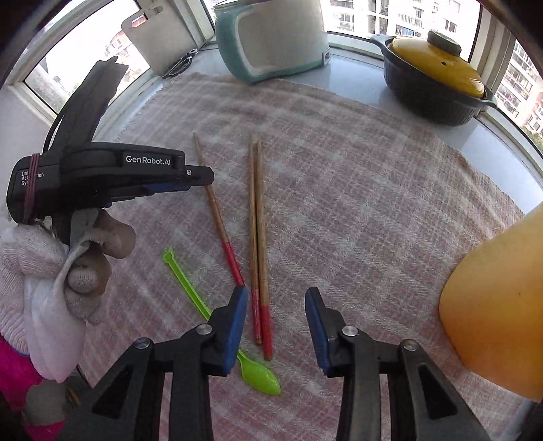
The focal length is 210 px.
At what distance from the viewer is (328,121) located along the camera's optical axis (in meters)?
0.215

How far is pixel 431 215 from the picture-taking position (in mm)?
162

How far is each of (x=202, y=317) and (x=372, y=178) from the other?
0.213 metres

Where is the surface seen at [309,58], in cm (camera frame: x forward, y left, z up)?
(23.1, -5.5, 27.5)

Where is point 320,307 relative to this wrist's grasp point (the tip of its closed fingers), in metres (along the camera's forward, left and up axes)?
(-0.033, -0.022, 0.002)

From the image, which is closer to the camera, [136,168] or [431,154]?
[136,168]

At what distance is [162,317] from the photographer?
0.186m

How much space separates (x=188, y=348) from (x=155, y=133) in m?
0.349

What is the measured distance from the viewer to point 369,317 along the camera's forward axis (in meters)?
0.151

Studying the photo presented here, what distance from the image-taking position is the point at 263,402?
144 millimetres

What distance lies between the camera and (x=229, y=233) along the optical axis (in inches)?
7.78

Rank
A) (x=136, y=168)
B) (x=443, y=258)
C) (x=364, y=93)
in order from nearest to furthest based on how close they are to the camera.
(x=136, y=168) < (x=443, y=258) < (x=364, y=93)

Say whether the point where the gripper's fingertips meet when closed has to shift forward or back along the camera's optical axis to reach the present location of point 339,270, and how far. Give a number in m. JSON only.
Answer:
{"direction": "forward", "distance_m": 0.039}

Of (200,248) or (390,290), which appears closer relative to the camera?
(390,290)

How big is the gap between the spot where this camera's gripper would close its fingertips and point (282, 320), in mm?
49

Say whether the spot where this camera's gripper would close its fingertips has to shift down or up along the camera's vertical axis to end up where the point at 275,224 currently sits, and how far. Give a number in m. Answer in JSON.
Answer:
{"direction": "up", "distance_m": 0.047}

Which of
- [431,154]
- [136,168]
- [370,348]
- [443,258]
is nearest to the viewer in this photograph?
[370,348]

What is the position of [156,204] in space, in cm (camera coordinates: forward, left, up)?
(22.9, 14.6, 4.0)

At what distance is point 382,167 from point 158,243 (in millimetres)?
257

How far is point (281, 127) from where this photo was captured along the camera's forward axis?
0.737ft

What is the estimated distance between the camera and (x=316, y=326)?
0.290 ft

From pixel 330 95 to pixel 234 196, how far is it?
19.2 centimetres

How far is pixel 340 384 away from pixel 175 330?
0.165 meters

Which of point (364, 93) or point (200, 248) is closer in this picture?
point (200, 248)

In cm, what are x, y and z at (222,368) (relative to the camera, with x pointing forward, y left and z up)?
(6.4, 1.9, -4.8)

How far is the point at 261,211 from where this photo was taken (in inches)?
7.60

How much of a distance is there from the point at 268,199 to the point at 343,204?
0.071 metres
